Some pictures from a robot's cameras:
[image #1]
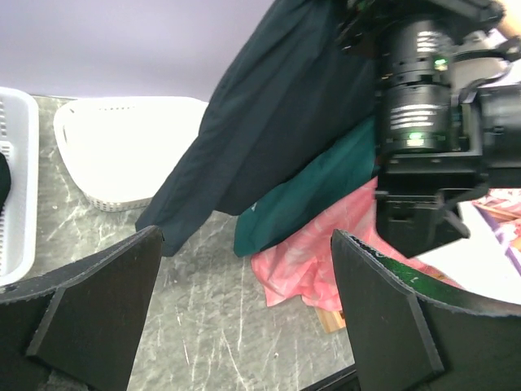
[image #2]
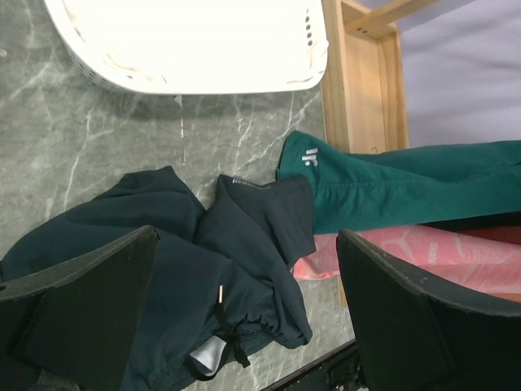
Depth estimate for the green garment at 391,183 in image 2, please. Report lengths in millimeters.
389
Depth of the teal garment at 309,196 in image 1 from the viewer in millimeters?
568
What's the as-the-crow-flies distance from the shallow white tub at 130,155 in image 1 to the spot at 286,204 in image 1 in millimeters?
332
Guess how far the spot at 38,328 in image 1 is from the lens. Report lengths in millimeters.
66
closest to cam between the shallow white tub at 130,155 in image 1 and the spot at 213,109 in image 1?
spot at 213,109 in image 1
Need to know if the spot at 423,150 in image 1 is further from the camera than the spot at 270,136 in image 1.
no
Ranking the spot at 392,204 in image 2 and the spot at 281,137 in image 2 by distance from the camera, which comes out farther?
spot at 281,137 in image 2
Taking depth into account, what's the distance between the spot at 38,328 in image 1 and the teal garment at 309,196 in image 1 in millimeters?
520
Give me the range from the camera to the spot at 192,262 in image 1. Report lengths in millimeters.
644
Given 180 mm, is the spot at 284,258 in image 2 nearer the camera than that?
no
